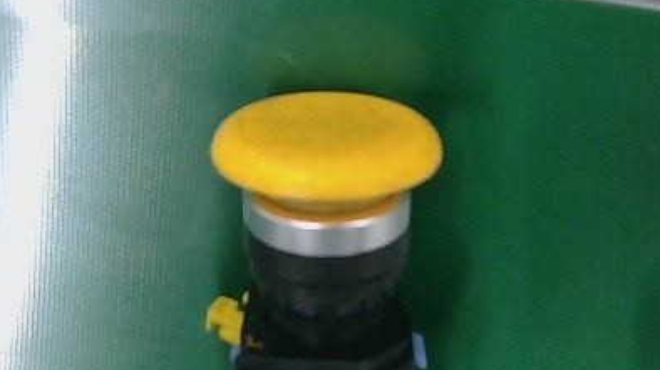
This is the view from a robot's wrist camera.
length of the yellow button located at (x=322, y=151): 0.042 metres
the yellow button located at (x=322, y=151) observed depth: 0.135 metres
